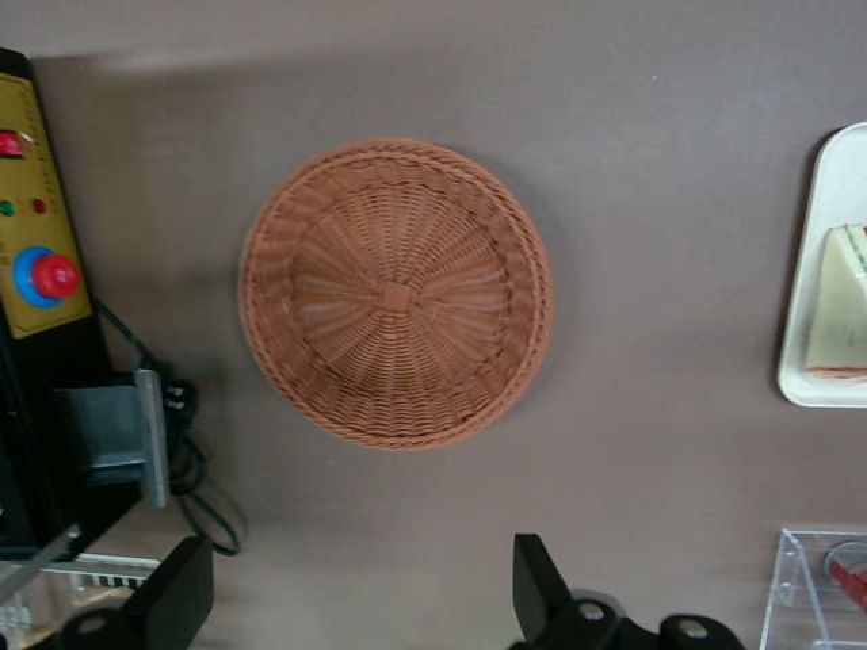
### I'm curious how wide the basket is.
29.1 cm.

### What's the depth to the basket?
52.0 cm.

